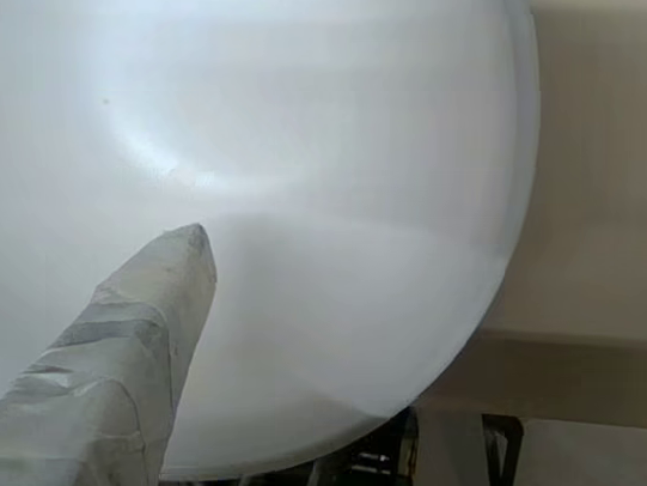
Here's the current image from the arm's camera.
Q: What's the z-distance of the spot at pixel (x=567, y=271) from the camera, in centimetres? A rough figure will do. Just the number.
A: 16
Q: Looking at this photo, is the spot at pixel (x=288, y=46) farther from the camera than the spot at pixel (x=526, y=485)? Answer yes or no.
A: no
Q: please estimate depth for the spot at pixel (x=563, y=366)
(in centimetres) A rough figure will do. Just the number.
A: 17
